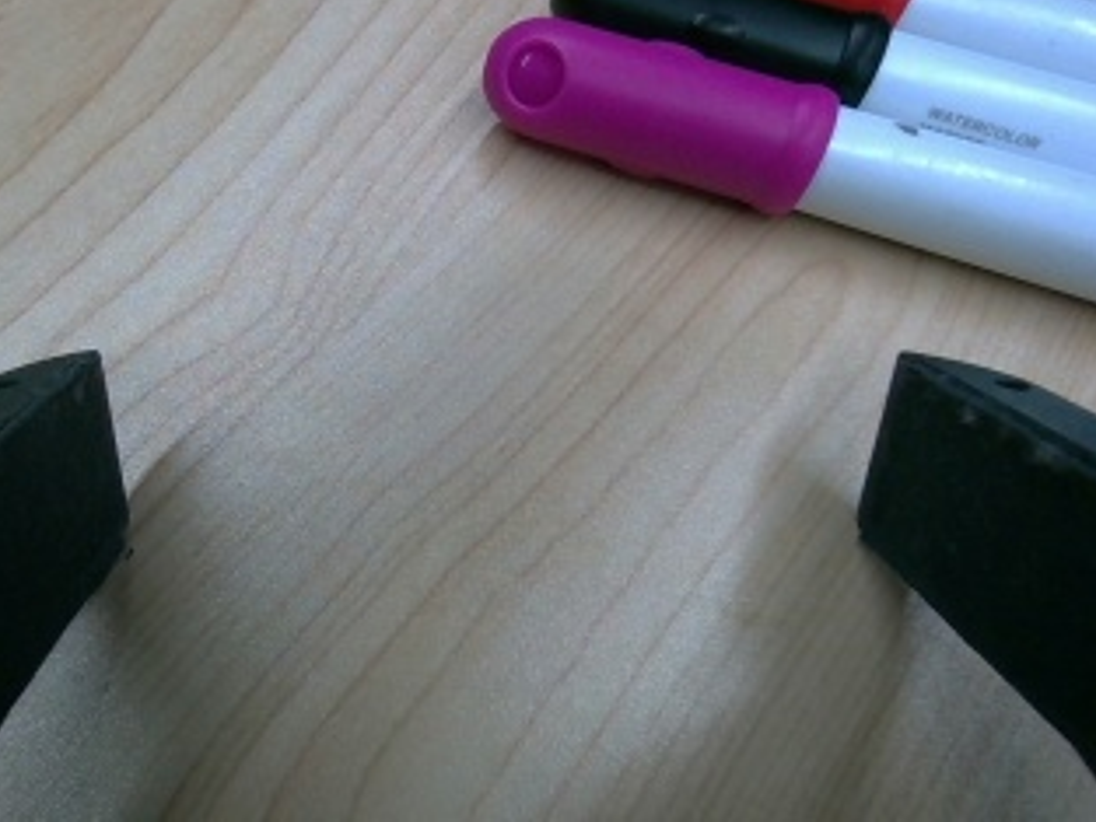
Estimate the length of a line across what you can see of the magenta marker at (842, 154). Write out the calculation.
Real size: about 1.3 cm
Endpoints: (826, 214), (855, 113)
Size in pixels = sqrt((855 - 826)^2 + (214 - 113)^2) = 105 px
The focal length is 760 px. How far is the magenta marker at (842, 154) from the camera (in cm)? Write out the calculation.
Depth = focal length * real size / size in pixels = 760 * 1.3 / 105 = 9.4 cm
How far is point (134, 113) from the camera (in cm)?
11.9
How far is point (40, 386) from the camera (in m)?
0.07
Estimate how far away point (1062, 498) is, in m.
0.06
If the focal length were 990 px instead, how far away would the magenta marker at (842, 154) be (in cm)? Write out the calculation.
Depth = focal length * real size / size in pixels = 990 * 1.3 / 105 = 12.3 cm
